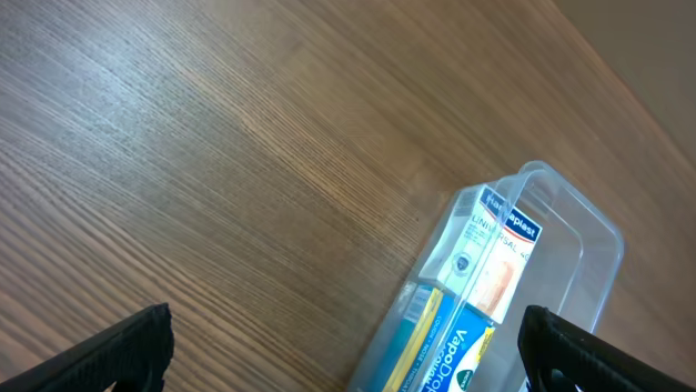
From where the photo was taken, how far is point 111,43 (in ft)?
0.926

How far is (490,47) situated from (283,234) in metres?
0.320

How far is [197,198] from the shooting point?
29.4 centimetres

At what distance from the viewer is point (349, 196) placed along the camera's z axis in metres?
0.340

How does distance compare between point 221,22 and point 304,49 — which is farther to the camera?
point 304,49

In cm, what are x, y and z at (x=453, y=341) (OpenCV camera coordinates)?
(9.3, 12.9, 31.8)

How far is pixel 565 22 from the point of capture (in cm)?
46.5

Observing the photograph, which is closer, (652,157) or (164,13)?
(164,13)

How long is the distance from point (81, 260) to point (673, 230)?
27.63 inches

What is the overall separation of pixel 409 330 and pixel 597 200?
0.320 m

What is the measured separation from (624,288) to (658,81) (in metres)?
0.278

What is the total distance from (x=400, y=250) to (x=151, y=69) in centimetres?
27.0

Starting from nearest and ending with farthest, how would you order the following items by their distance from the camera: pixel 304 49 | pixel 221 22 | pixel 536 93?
pixel 221 22 → pixel 304 49 → pixel 536 93

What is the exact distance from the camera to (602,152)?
46.7 centimetres

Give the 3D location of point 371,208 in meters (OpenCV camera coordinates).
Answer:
(0.022, 0.012, 0.347)

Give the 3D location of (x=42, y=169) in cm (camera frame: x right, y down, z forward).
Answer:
(-22.3, -1.9, 26.0)

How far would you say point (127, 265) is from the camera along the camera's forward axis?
0.274m

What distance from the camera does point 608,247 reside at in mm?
319

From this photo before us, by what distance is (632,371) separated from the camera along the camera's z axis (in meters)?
0.061

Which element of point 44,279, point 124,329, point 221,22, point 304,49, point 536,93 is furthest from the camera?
point 536,93

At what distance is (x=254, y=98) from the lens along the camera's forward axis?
0.317 metres

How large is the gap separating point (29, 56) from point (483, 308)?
417mm

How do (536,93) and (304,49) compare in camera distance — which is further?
(536,93)
